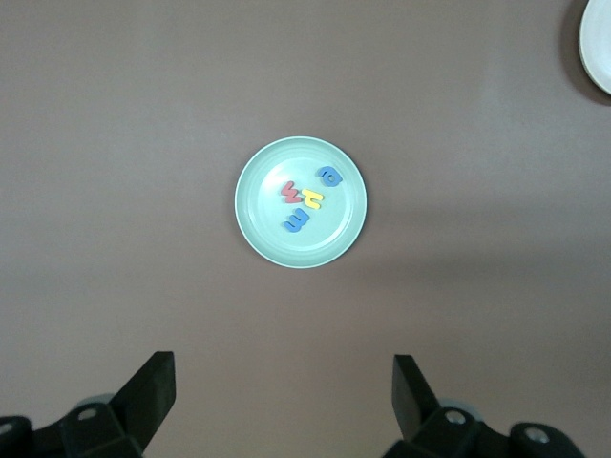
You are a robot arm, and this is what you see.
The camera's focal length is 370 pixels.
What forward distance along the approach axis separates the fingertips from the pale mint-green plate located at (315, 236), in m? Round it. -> 0.42
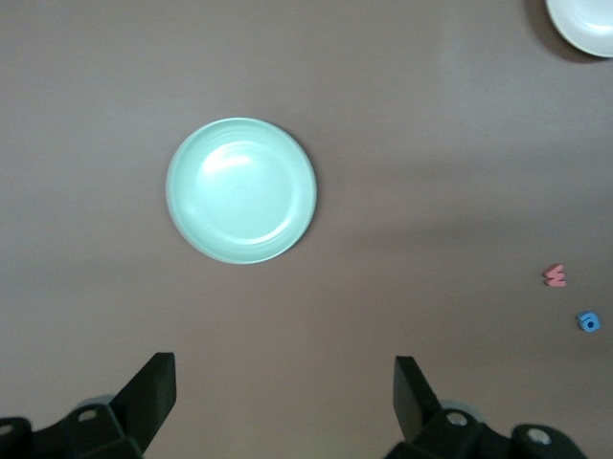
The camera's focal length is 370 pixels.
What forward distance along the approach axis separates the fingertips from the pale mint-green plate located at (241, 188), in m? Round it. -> 0.37
